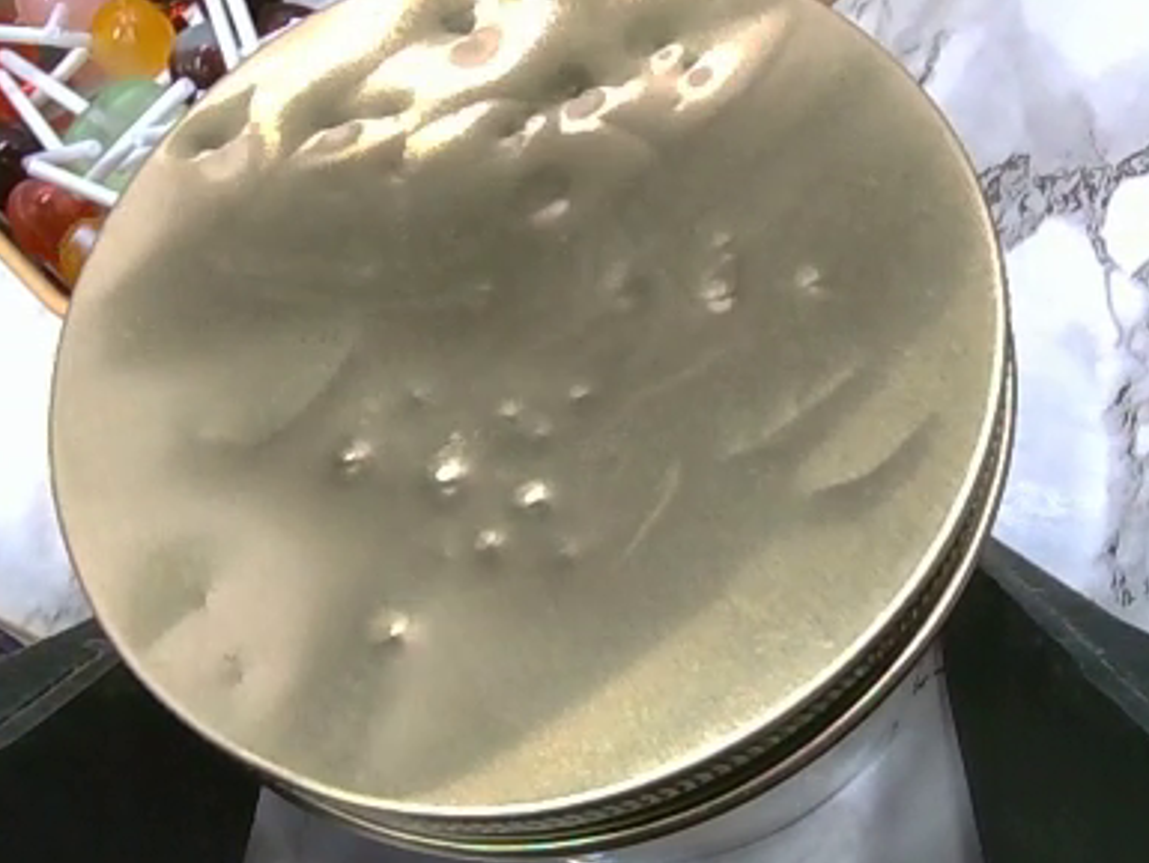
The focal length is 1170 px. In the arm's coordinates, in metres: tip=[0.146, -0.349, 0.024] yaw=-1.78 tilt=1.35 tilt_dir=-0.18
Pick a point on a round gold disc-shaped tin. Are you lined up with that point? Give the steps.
Round gold disc-shaped tin: pixel (529, 443)
Going straight down, the gripper lands at: (623, 558)
Error right in the image ≈ 0.003 m
Error up in the image ≈ -0.012 m (measured parallel to the ground, though from here the point appears above the landing spot)
Image right, in the arm's axes = (cos(yaw), sin(yaw)) = (cos(-1.78), sin(-1.78)) = (-0.208, -0.978)
Image up, in the arm's axes = (-sin(yaw), cos(yaw)) = (0.978, -0.208)
Move = error right × image right + error up × image up = 0.003 × (-0.208, -0.978) + (-0.012) × (0.978, -0.208) = (-0.012, 0.000) m
Target = tip + move = (0.146, -0.349) + (-0.012, 0.000) = (0.134, -0.349) m
Distance to move = √((-0.012)² + 0.000²) = 0.012 m
Lined up (within 0.02 m)? 0.012 < 0.02, so yes
